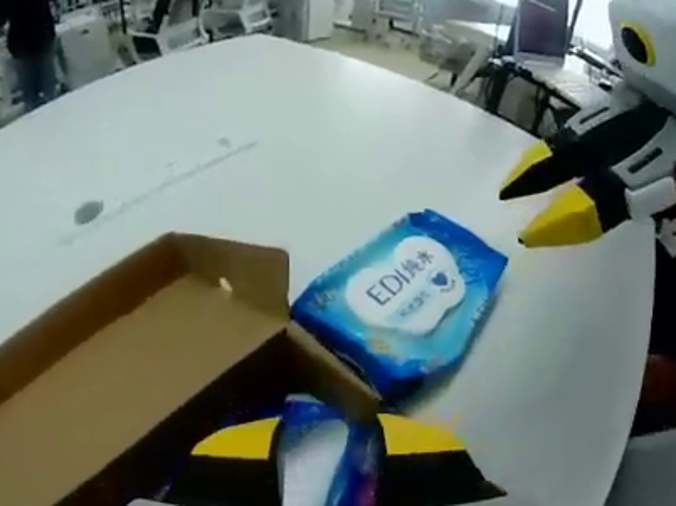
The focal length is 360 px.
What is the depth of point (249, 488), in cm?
6.7
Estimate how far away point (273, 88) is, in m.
0.610
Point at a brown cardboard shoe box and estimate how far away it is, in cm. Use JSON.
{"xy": [74, 421], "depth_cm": 15.4}
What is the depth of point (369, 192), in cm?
40.8
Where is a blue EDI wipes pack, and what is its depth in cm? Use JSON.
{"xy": [396, 308], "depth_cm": 25.7}
